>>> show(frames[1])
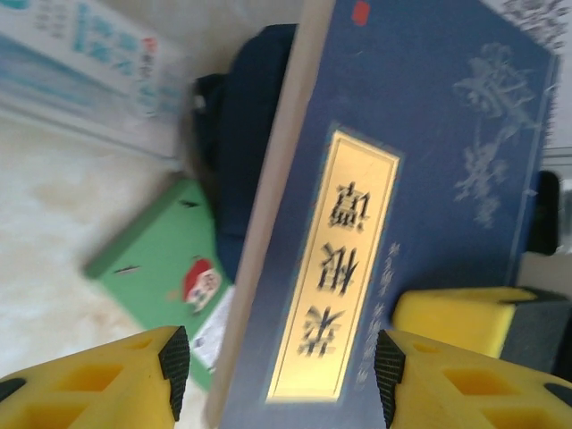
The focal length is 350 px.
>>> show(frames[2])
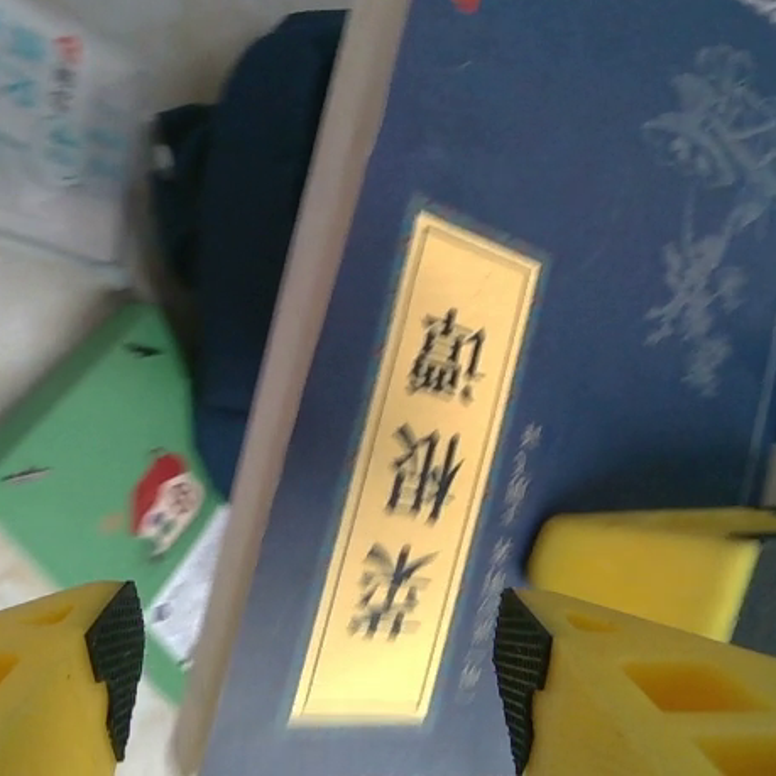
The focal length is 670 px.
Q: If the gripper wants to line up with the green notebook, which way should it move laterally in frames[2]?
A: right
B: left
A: B
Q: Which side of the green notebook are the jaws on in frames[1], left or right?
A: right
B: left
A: A
